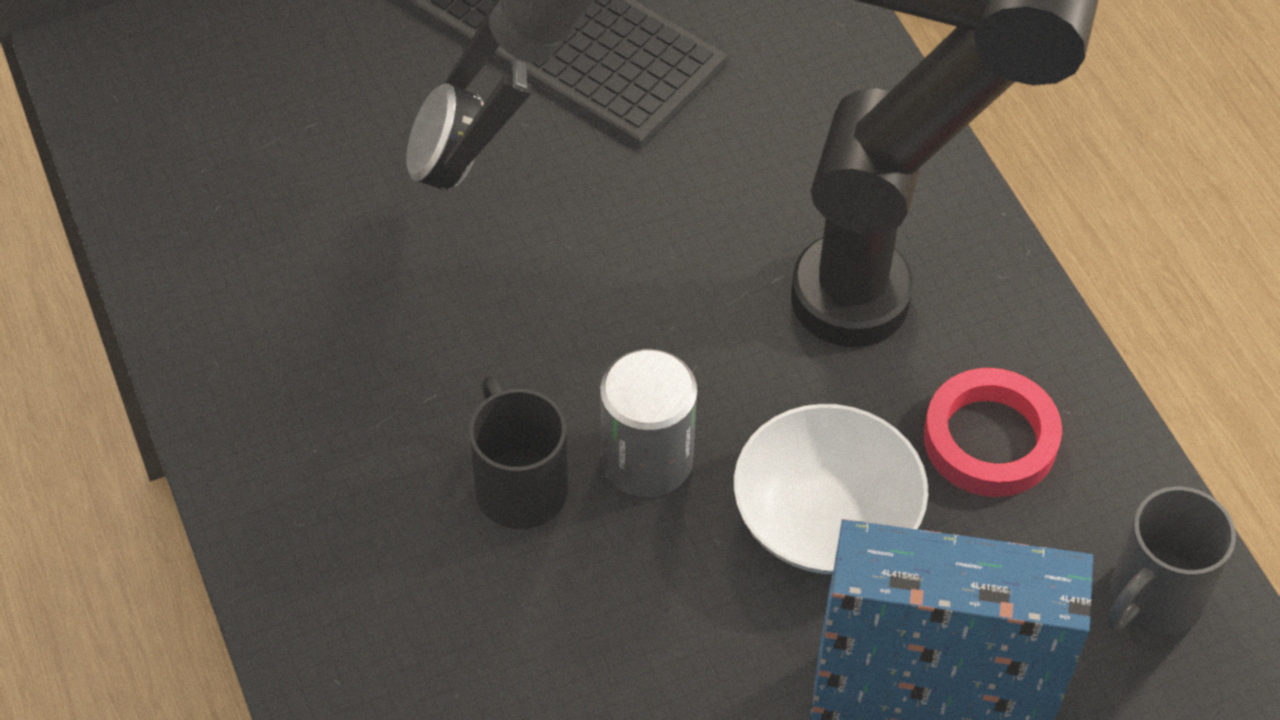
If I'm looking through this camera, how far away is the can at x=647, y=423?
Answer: 5.5 ft.
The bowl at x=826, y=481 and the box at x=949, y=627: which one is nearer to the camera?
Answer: That's the box.
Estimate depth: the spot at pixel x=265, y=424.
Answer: 5.9 ft, roughly.
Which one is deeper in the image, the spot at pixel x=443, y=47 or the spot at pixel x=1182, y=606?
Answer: I think the spot at pixel x=443, y=47.
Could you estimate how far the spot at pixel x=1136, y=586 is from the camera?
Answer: About 5.3 ft from the camera.
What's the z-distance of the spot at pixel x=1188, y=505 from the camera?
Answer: Close to 5.5 ft.
